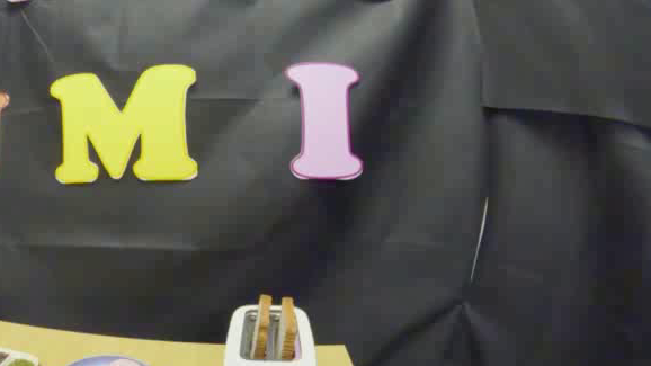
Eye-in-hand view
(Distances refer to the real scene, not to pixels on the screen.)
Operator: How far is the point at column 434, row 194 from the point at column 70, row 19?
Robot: From the point at column 434, row 194 to the point at column 70, row 19 it is 1.055m.
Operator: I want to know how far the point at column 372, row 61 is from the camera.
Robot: The camera's distance to the point at column 372, row 61 comes out to 0.874m.
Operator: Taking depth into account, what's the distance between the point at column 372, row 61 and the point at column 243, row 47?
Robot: In the real scene, the point at column 372, row 61 and the point at column 243, row 47 are separated by 0.306m, point to point.
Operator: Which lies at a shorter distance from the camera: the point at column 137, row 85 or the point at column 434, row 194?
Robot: Comparing how far the point at column 137, row 85 and the point at column 434, row 194 are from the camera, the nearer is the point at column 137, row 85.
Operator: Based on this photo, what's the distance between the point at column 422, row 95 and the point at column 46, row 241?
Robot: Between the point at column 422, row 95 and the point at column 46, row 241, the distance is 1.040m.
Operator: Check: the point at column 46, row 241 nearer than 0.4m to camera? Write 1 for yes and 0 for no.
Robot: 0
